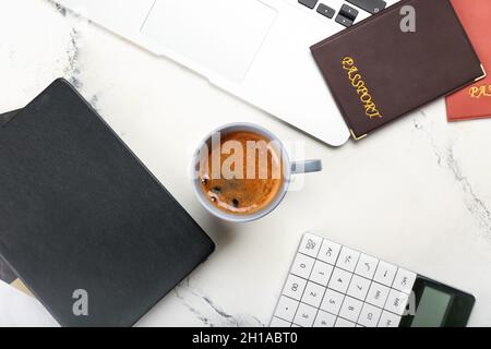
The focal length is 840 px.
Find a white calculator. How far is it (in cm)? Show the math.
Pixel: (361, 292)
Opposite edges: (287, 281), (472, 305)
Size in the image = √((472 - 287)² + (305 - 281)²) = 187 px
True size ≈ 18.0 cm
Depth = focal length · true size / size in the image = 840 · 18.0 / 187 = 80.9 cm
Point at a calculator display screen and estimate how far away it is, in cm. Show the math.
Pixel: (431, 308)
Opposite edges: (420, 326), (442, 291)
Size in the image = √((442 - 420)² + (326 - 291)²) = 41 px
True size ≈ 3.9 cm
Depth = focal length · true size / size in the image = 840 · 3.9 / 41 = 79.9 cm
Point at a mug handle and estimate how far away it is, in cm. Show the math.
Pixel: (306, 167)
Opposite edges: (291, 168), (321, 165)
Size in the image = √((321 - 291)² + (168 - 165)²) = 30 px
True size ≈ 2.6 cm
Depth = focal length · true size / size in the image = 840 · 2.6 / 30 = 72.8 cm
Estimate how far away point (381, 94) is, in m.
0.81
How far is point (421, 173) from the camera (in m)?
0.83
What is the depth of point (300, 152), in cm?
81.6
